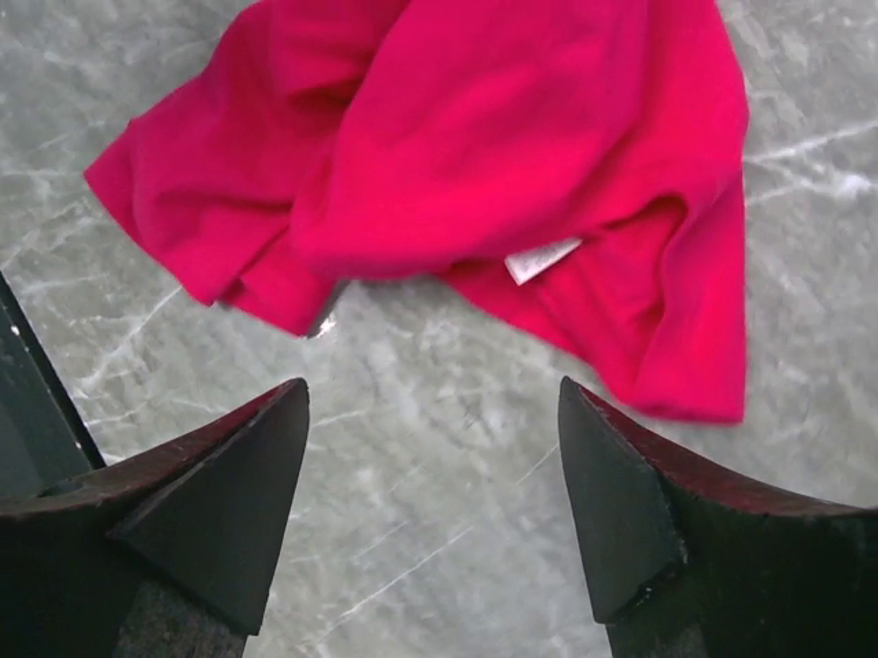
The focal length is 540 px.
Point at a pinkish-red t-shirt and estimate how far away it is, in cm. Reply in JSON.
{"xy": [480, 137], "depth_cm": 23.6}
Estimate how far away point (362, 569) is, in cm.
29.7
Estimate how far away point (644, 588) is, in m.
0.084
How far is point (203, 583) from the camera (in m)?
0.088
